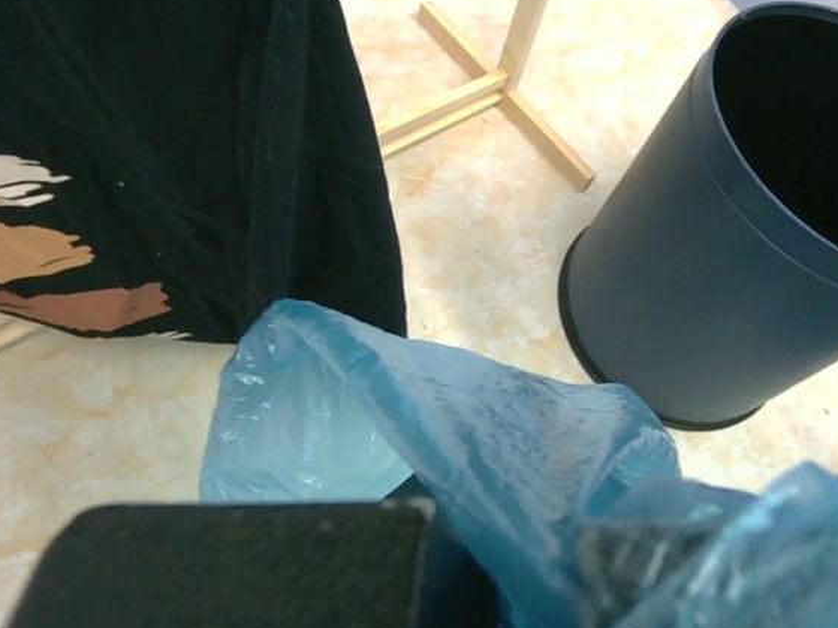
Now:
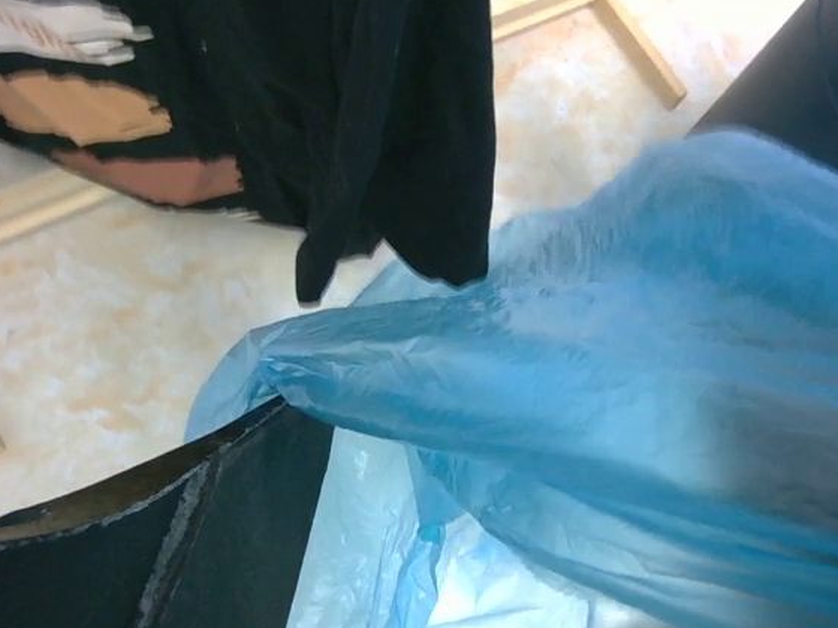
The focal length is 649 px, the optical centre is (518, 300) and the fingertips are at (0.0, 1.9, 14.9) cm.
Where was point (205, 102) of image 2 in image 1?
[125, 232]
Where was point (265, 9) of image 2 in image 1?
[173, 152]
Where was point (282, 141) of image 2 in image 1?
[203, 263]
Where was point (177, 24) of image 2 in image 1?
[93, 167]
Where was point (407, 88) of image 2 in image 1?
[309, 214]
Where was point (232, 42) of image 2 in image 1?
[146, 179]
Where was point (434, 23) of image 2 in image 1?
[324, 158]
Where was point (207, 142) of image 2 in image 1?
[130, 269]
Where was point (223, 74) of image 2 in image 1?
[141, 207]
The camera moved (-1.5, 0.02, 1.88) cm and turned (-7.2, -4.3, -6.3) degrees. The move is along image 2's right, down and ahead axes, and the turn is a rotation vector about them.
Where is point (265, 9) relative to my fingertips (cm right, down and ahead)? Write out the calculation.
Same point in image 1: (173, 152)
Lens distortion: small
Without the rotation = (173, 152) rotated by (7.2, 4.3, 6.3) degrees = (243, 35)
Disparity in y = 35 - 9 = 26 px
Pixels from centre = 35 - 300 = -265 px
Depth = (focal length * move down - pixels from centre * move ahead) / disparity = (649 * 0.02 - (-265) * 1.88) / 26 = (12.98 - (-498.2)) / 26 = 511.18 / 26 = 19.7 cm
Right of the camera = (x - centre x) * depth / focal length = (265 - 518) * 19.7 / 649 = -7.7 cm
Down from the camera = (y - centre y) * depth / focal length = (9 - 300) * 19.7 / 649 = -8.8 cm
Offset = (right, down, depth) - fingertips = (-7.7, -8.8, 19.7) - (0.0, 1.9, 14.9) = (-7.7, -10.7, 4.8) cm
Between the fingers? no
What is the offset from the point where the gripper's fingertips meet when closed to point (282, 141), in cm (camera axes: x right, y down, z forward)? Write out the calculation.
Same point in image 1: (203, 263)
Lens distortion: small
Without the rotation = (203, 263) rotated by (7.2, 4.3, 6.3) degrees = (266, 151)
Disparity in x = 266 - 282 = -16 px
Pixels from centre = 266 - 518 = -252 px
Depth = (focal length * move right - pixels from centre * move ahead) / disparity = (649 * (-1.5) - (-252) * 1.88) / (-16) = (-973.5 - (-473.76)) / (-16) = -499.74 / (-16) = 31.2 cm
Right of the camera = (x - centre x) * depth / focal length = (282 - 518) * 31.2 / 649 = -11.3 cm
Down from the camera = (y - centre y) * depth / focal length = (141 - 300) * 31.2 / 649 = -7.6 cm
Offset = (right, down, depth) - fingertips = (-11.3, -7.6, 31.2) - (0.0, 1.9, 14.9) = (-11.3, -9.5, 16.3) cm
Between the fingers? no
